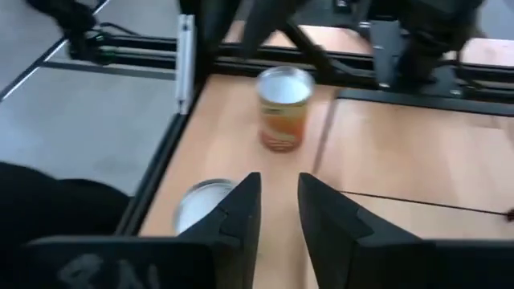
What is the longest measurement of the orange-sided can at pixel 284,81 (mm)? No need to be exact. Just the number. 112
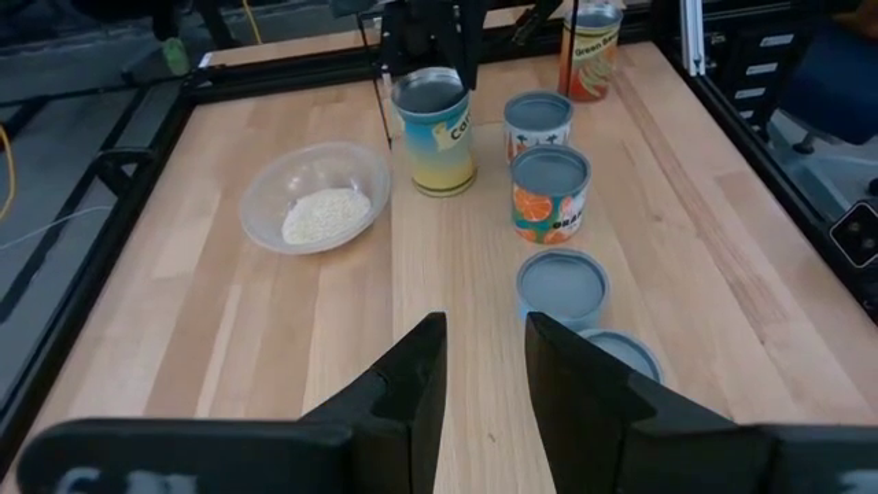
What is the longest measurement of the can at pixel 428,95 (mm)? No need to be exact. Just the number. 118
